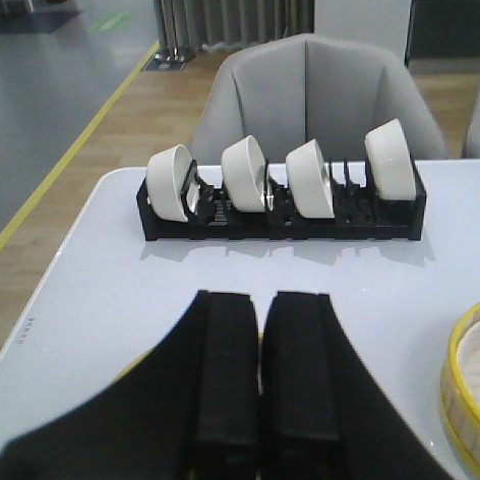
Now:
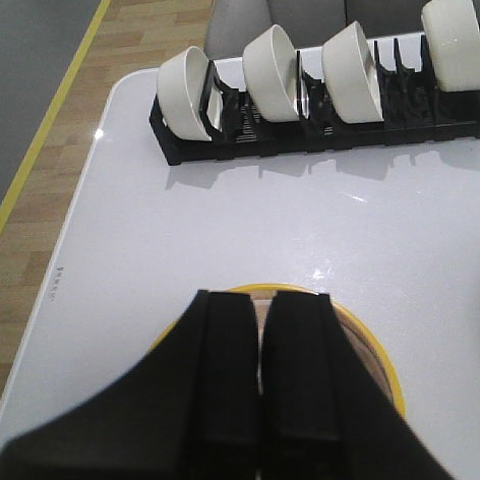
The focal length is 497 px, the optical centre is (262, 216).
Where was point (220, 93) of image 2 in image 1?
[198, 187]
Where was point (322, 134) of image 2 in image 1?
[284, 224]
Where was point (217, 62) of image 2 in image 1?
[197, 164]
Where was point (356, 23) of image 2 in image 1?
[314, 140]
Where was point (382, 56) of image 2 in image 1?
[334, 172]
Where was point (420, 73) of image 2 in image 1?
[364, 188]
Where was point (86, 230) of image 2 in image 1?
[61, 289]
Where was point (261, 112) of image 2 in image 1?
[233, 202]
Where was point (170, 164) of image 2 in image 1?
[147, 239]
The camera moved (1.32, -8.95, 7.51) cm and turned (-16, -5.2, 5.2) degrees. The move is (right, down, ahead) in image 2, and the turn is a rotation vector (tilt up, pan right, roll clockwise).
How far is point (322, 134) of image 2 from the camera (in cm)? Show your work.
Same point in image 1: (284, 224)
Lens distortion: small
Corrected for the turn = (284, 224) rotated by (16, 5.2, -5.2) degrees = (326, 77)
Disparity in y = 77 - 134 = -57 px
Pixels from centre = 77 - 216 = -139 px
Depth = (focal length * move down - pixels from centre * move ahead) / disparity = (497 * (-8.95) - (-139) * 7.51) / (-57) = (-4448.15 - (-1043.89)) / (-57) = -3404.26 / (-57) = 59.7 cm
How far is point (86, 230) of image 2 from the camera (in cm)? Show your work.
Same point in image 1: (61, 289)
Lens distortion: small
Corrected for the turn = (61, 289) rotated by (16, 5.2, -5.2) degrees = (114, 165)
Disparity in y = 165 - 230 = -65 px
Pixels from centre = 165 - 216 = -51 px
Depth = (focal length * move down - pixels from centre * move ahead) / disparity = (497 * (-8.95) - (-51) * 7.51) / (-65) = (-4448.15 - (-383.01)) / (-65) = -4065.14 / (-65) = 62.5 cm
